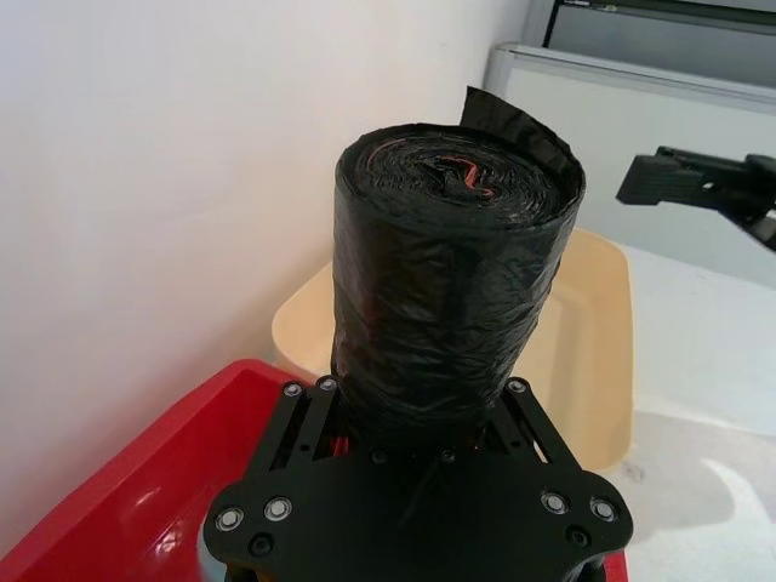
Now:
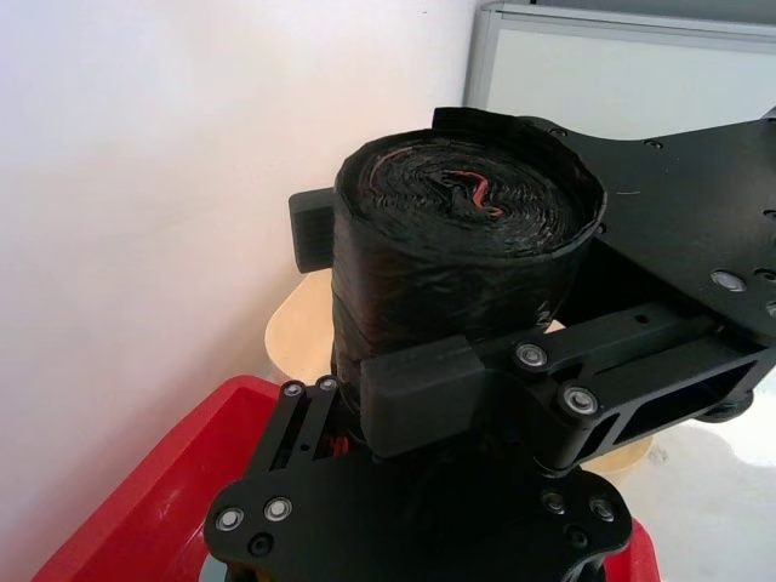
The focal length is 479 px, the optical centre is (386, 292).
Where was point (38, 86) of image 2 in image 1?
[103, 69]
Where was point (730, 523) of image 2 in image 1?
[702, 541]
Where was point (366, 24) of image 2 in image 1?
[390, 50]
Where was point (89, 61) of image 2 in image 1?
[147, 52]
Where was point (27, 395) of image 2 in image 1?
[53, 349]
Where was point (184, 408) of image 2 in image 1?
[188, 388]
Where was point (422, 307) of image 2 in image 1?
moved
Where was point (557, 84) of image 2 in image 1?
[563, 123]
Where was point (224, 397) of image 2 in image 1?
[230, 376]
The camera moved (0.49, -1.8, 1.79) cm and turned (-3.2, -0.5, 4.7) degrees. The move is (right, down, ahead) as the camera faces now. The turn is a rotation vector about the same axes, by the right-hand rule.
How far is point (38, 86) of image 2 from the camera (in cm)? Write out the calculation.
Match in image 1: (103, 69)
Lens distortion: small
Corrected for the turn = (103, 69) rotated by (3.2, 0.5, -4.7) degrees = (82, 62)
Disparity in x = 82 − 38 = 44 px
Pixels from centre = 82 − 386 = -304 px
Depth = (focal length × move right − pixels from centre × move ahead) / disparity = (479 × 0.49 − (-304) × 1.79) / 44 = (234.71 − (-544.16)) / 44 = 778.87 / 44 = 17.7 cm
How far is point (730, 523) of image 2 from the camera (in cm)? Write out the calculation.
Match in image 1: (702, 541)
Lens distortion: small
Corrected for the turn = (702, 541) rotated by (3.2, 0.5, -4.7) degrees = (718, 483)
Disparity in y = 483 − 523 = -40 px
Pixels from centre = 483 − 292 = 191 px
Depth = (focal length × move down − pixels from centre × move ahead) / disparity = (479 × (-1.8) − 191 × 1.79) / (-40) = (-862.2 − 341.89) / (-40) = -1204.09 / (-40) = 30.1 cm
